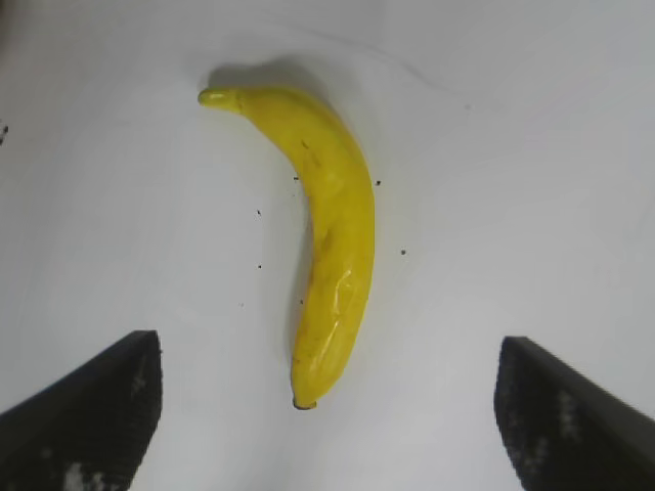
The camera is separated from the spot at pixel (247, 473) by 13.0 inches.
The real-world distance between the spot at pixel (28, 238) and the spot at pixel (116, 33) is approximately 5.1 inches.
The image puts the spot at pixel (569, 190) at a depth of 11.9 inches.
